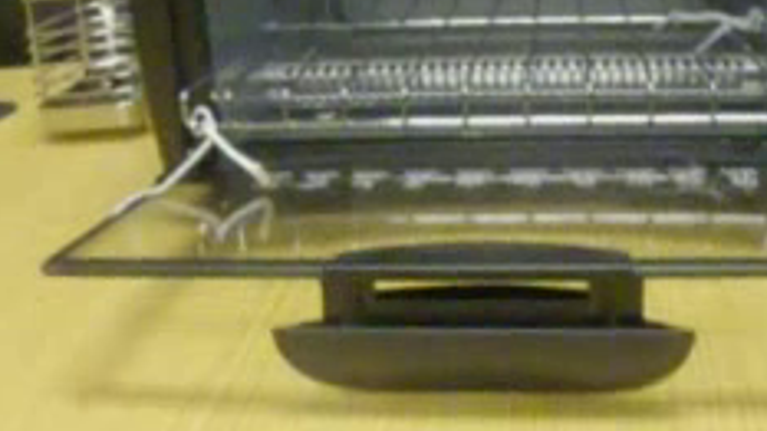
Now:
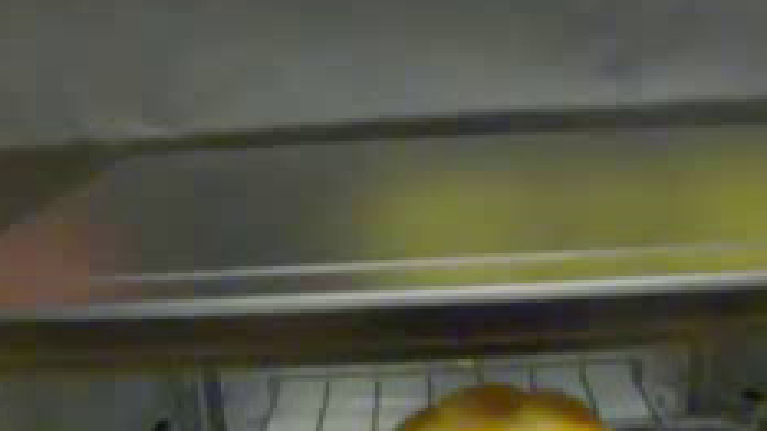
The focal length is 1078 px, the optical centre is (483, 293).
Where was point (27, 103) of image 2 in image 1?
out of view
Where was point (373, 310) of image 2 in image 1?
out of view
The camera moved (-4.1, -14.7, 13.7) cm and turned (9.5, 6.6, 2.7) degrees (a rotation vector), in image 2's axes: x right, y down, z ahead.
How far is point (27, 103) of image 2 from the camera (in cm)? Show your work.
In image 1: out of view, so can't triangulate
Depth: about 59.5 cm
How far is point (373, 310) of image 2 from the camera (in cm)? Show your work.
In image 1: out of view, so can't triangulate
Depth: about 22.0 cm
